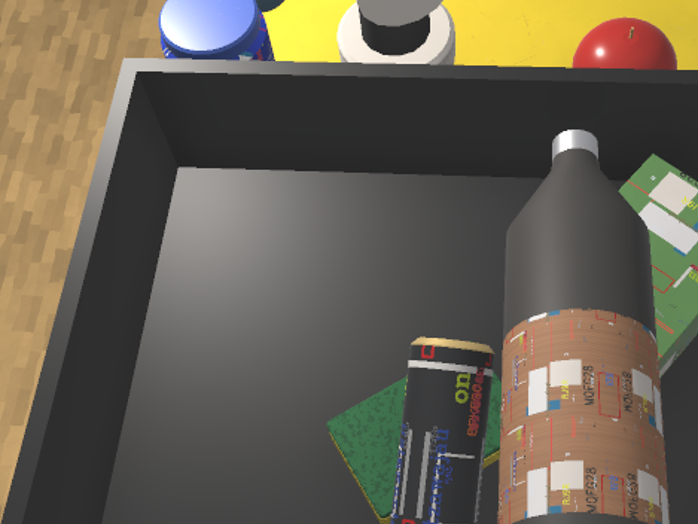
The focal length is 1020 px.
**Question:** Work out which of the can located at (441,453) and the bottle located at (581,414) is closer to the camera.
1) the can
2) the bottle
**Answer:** 2) the bottle

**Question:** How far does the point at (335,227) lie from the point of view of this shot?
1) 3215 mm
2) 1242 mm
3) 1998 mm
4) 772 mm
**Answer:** 4) 772 mm

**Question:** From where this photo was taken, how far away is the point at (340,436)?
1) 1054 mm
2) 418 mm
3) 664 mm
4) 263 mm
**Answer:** 3) 664 mm

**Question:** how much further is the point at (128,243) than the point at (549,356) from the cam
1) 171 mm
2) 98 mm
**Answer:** 1) 171 mm

